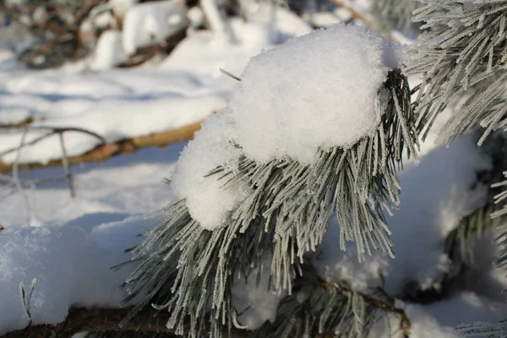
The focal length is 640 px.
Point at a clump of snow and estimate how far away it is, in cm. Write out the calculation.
Location: (288, 111)
Opposite edges: (178, 194), (386, 40)
Span in the image = sqrt((386 - 178)^2 + (194 - 40)^2) = 259 px
Physical span ≈ 14.0 cm
Depth = focal length * physical span / span in the image = 640 * 14.0 / 259 = 34.6 cm
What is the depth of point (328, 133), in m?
0.336
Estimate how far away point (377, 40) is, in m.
0.342
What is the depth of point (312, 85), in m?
0.337
